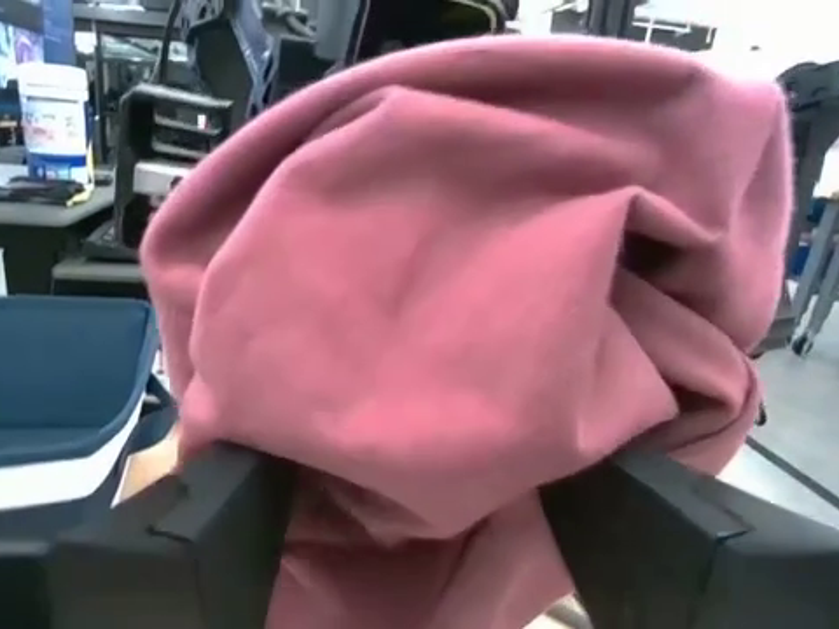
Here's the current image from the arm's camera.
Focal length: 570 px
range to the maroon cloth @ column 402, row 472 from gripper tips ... 36 mm
